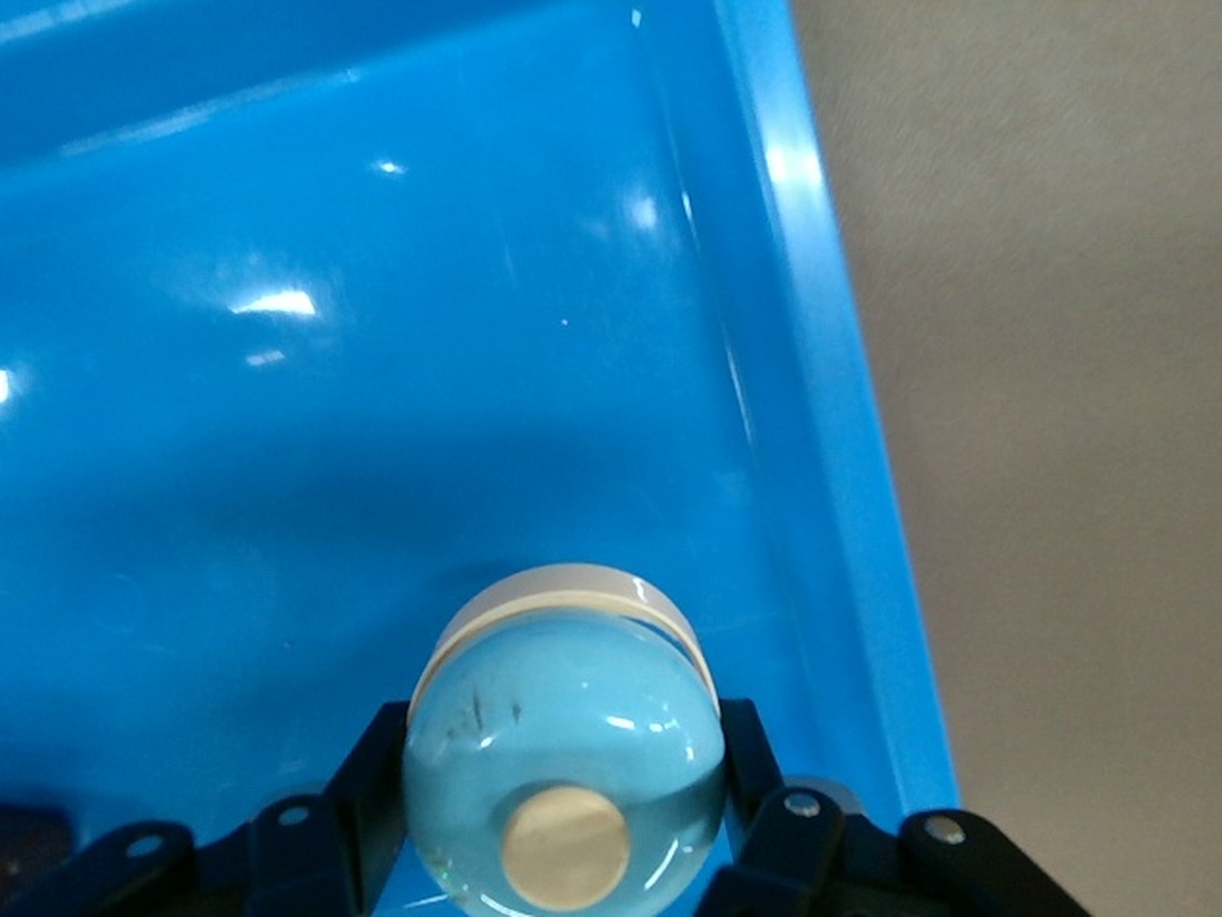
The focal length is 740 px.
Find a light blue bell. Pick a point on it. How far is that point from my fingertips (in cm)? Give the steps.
Where the fingertips would meet: pixel (566, 730), depth ≈ 16.4 cm
Light blue bell: pixel (566, 757), depth ≈ 11.5 cm
Forward = object depth − fingertip depth = 11.5 − 16.4 = -4.9 cm
Right of the fingertips ≈ 0.3 cm
Down from the fingertips ≈ -1.3 cm
Distance = √(forward² + right² + down²) = √((-4.9)² + 0.3² + (-1.3)²) = 5.1 cm
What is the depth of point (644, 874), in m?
0.118
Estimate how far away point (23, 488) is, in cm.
18.9
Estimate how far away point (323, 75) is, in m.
0.170
